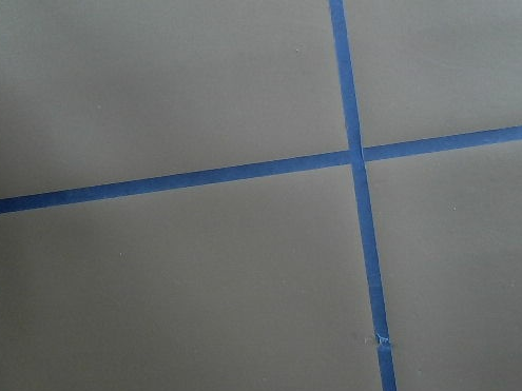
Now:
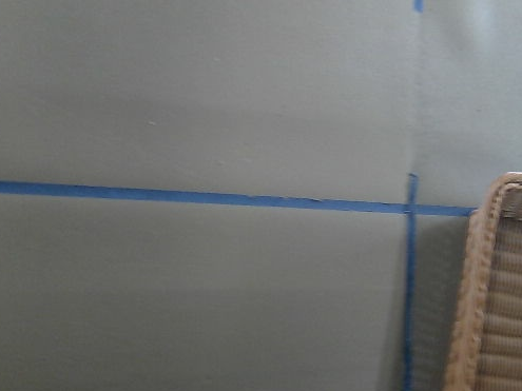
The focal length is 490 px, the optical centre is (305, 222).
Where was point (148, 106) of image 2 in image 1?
out of view
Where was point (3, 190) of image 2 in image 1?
[410, 151]
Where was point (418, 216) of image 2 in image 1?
out of view
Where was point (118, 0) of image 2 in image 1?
out of view
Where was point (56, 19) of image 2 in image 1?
out of view
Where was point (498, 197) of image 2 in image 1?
out of view
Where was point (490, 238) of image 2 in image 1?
out of view
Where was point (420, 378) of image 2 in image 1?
out of view
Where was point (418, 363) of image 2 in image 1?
out of view
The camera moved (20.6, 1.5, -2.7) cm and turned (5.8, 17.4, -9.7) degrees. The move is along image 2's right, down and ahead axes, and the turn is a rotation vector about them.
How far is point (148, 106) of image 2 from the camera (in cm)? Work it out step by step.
Same point in image 1: out of view, so can't triangulate
Estimated depth: about 41.7 cm
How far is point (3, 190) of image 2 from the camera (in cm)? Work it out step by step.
Same point in image 1: (410, 151)
Lens distortion: small
With the camera's turn undone = (410, 151) rotated by (-5.8, -17.4, 9.7) degrees = (266, 208)
Shift in x = 266 - 3 = 263 px
Pixels from centre = 266 - 305 = -39 px
Depth = (focal length * move right - pixels from centre * move ahead) / shift = (490 * 20.6 - (-39) * (-2.7)) / 263 = (10094 - 105.3) / 263 = 9988.7 / 263 = 38.0 cm
